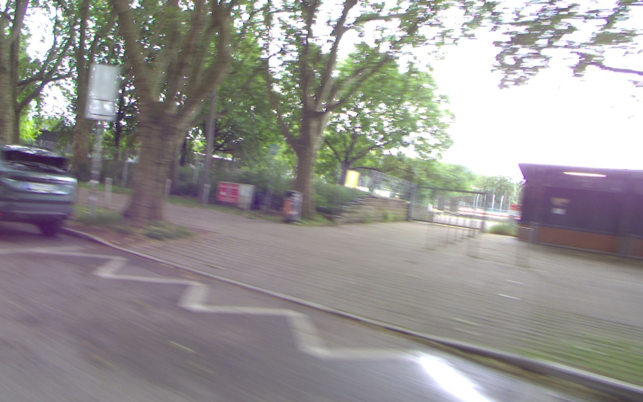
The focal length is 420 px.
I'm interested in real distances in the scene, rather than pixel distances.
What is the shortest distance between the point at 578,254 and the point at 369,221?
7997mm

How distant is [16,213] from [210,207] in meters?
10.4

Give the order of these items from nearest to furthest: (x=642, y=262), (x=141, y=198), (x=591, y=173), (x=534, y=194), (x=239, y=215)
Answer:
(x=141, y=198) < (x=239, y=215) < (x=642, y=262) < (x=591, y=173) < (x=534, y=194)

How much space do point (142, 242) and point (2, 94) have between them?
8532 mm

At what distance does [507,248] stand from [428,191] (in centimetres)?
1125

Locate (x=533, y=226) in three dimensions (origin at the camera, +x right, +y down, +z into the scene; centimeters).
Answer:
(954, 109, 1971)

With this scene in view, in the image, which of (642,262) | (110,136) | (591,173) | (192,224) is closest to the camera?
(192,224)

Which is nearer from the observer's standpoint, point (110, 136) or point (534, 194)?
point (534, 194)

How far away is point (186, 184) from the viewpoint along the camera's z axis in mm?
19958

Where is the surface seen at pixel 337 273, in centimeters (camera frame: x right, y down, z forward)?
(28, 127, 771)

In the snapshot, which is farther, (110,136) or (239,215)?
(110,136)

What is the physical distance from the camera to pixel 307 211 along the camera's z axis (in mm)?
15544

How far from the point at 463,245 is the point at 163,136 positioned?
34.4 ft

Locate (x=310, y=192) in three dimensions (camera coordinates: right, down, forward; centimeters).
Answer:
(-44, -31, 1559)

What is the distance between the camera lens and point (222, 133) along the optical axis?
118 feet

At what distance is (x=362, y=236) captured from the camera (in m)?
13.2

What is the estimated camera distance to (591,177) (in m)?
19.3

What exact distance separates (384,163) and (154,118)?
2382 centimetres

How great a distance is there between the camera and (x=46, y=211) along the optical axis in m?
7.03

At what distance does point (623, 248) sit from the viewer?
16998 mm

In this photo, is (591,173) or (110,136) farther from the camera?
(110,136)

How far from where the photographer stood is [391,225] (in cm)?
2065

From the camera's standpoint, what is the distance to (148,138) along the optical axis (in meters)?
9.21
